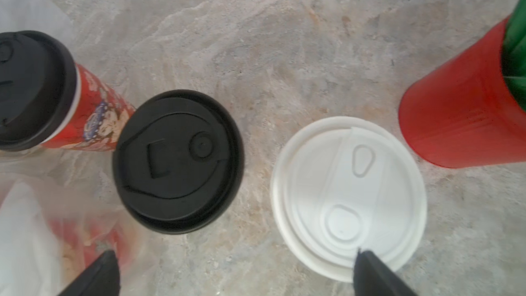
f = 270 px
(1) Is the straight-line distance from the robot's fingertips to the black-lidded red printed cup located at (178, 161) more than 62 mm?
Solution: yep
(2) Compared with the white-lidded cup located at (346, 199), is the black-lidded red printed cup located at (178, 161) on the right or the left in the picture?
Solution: left
